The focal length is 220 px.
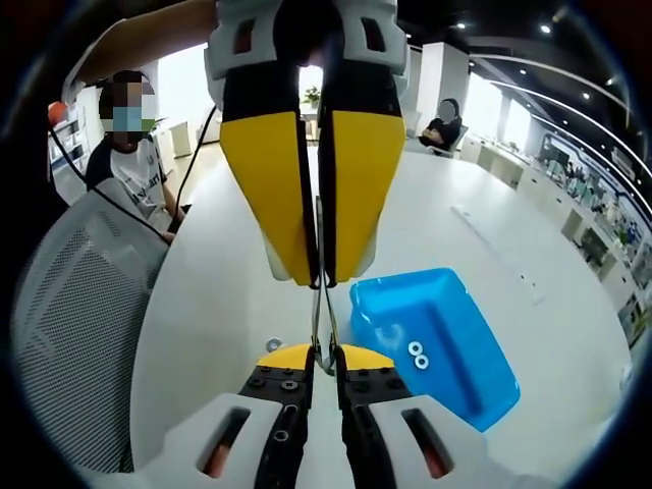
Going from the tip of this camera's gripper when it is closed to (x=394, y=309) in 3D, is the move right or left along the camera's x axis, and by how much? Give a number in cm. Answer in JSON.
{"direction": "right", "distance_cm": 6.9}

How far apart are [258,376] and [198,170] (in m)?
3.23

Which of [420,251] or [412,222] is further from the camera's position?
[412,222]

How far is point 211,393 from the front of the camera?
14.2 centimetres

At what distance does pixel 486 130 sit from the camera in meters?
2.87

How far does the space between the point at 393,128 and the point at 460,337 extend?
0.22 meters

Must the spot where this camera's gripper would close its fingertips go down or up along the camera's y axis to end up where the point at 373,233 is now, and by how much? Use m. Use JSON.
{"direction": "up", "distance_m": 0.066}

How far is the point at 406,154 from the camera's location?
764 millimetres

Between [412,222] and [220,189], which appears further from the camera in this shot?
[220,189]

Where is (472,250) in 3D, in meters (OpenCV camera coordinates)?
(0.257, 0.001, 0.323)

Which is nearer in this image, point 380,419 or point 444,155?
point 380,419

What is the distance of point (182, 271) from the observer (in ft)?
0.81

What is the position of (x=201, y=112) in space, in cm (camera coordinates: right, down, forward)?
(-243.9, -262.1, 297.0)

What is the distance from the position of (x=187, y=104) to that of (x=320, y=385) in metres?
4.65

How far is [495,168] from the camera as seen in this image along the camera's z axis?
7.102 ft

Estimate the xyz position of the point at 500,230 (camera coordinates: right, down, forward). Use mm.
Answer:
(407, -44, 388)

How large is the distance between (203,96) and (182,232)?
14.143ft

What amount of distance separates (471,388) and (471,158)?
327.5 cm

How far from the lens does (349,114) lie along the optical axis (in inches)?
1.90

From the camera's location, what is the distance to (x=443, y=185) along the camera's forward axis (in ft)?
1.77

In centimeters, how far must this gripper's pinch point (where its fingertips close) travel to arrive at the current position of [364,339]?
5.8

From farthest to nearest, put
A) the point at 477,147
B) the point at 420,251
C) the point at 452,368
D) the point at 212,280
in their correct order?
the point at 477,147 > the point at 420,251 > the point at 212,280 > the point at 452,368

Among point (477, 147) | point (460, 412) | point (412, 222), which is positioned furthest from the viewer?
point (477, 147)

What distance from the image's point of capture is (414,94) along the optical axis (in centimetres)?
303.5

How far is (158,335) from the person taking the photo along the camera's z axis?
172mm

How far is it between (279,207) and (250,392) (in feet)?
0.21

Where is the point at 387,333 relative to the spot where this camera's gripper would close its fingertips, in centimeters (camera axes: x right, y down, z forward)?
(5.7, 2.5, 7.9)
